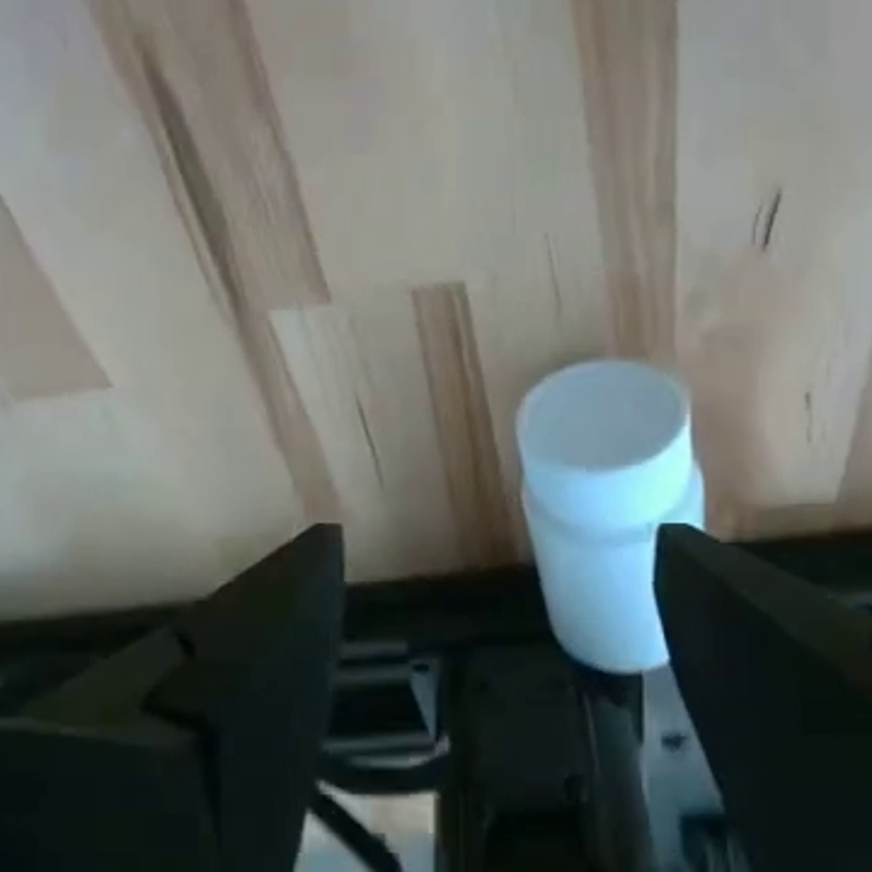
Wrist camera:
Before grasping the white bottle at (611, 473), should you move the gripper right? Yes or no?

yes

